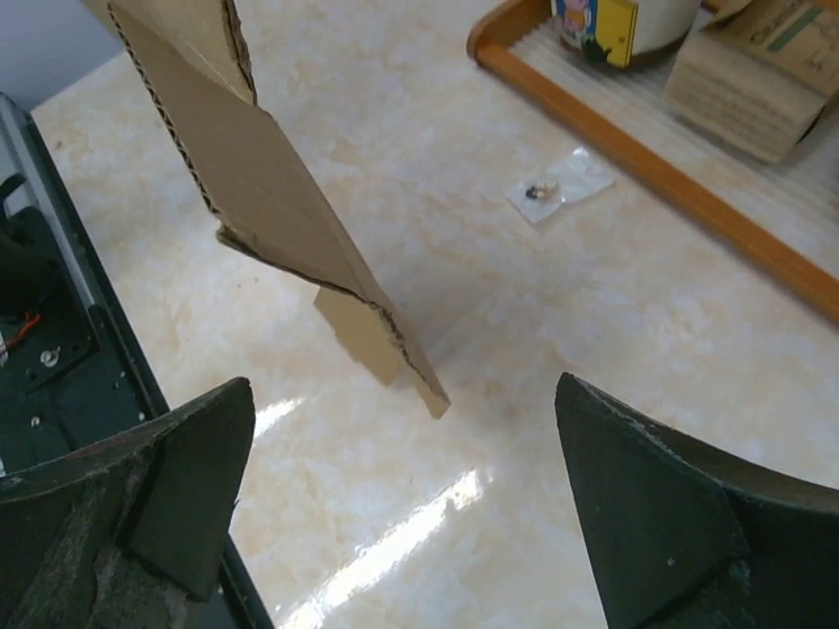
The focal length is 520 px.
Looking at this frame, how far are the fingertips from the cardboard near column 755, row 77? [centimetres]
approximately 35.2 centimeters
